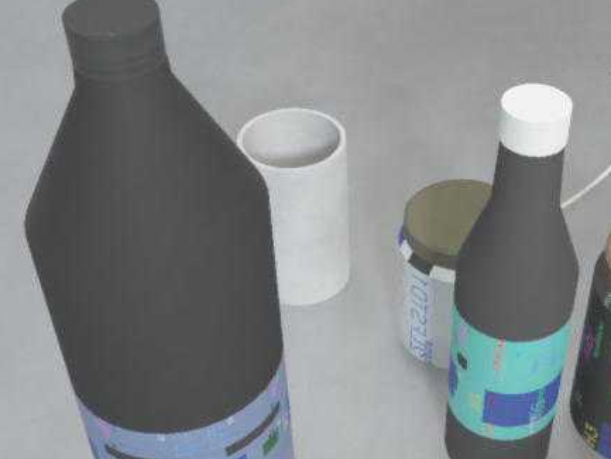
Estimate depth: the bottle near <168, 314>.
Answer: Looking through the camera, the bottle near <168, 314> is about 14.1 inches away.
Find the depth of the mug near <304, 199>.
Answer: As far as I can tell, the mug near <304, 199> is 24.1 inches from the camera.
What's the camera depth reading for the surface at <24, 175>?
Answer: Relative to the camera, the surface at <24, 175> sits at a depth of 31.1 inches.
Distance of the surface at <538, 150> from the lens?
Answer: The distance from the camera to the surface at <538, 150> is 16.6 inches.
